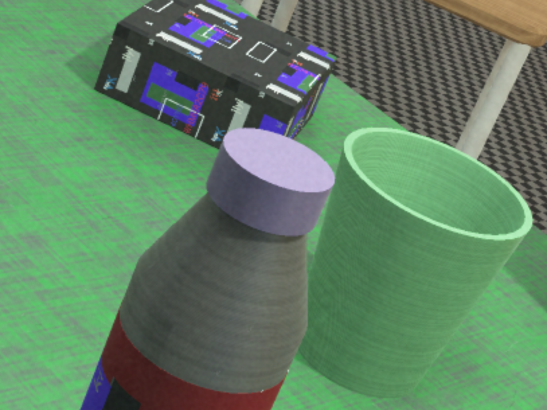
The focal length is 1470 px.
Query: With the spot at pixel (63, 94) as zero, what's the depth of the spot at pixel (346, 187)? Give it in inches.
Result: -6.1
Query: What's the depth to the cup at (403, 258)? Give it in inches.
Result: 20.4
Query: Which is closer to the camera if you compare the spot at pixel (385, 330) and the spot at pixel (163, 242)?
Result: spot at pixel (163, 242)
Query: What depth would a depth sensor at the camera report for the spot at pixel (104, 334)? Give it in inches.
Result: 20.7
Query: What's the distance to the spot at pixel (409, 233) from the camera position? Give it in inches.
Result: 20.1
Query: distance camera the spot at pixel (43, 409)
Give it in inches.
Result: 18.8
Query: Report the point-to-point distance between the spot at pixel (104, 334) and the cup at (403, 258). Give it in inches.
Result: 4.3
